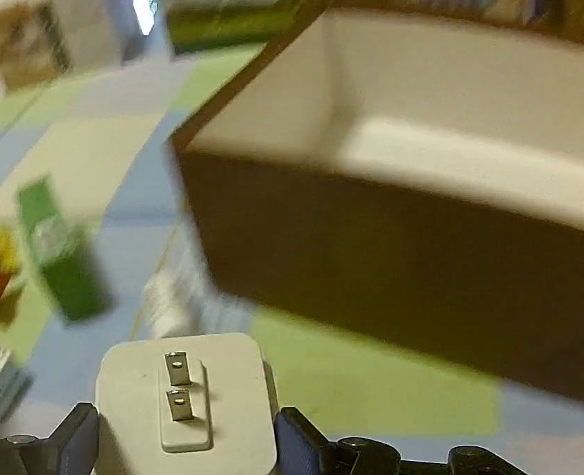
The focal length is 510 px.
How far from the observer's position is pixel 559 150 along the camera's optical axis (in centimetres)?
41.3

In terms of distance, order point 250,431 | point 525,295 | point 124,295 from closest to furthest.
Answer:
1. point 250,431
2. point 525,295
3. point 124,295

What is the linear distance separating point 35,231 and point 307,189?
19.8cm

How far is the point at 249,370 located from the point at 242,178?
134 millimetres

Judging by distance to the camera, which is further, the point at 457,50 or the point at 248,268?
the point at 457,50

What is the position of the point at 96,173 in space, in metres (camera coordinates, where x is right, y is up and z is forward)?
(-0.182, 0.063, 0.467)

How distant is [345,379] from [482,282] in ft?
0.323

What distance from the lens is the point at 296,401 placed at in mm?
276

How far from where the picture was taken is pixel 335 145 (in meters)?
0.456

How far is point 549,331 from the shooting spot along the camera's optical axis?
0.760 ft

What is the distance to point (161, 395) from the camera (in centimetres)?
13.1

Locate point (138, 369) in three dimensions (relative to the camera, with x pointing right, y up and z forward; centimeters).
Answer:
(-4.2, -3.7, 13.8)

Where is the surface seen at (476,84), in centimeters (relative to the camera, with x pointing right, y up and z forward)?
(16.0, 12.9, 41.3)

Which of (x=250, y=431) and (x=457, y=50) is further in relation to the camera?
(x=457, y=50)

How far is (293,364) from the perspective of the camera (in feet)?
0.969

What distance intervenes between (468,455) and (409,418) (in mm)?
187

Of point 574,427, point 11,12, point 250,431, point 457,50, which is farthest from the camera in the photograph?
point 11,12

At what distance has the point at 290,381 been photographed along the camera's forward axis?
287 millimetres

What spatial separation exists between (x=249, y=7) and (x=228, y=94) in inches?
13.98

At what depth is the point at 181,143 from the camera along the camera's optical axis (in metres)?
0.263

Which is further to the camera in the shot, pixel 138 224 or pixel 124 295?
pixel 138 224

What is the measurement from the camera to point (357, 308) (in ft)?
0.933

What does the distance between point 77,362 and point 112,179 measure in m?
0.204
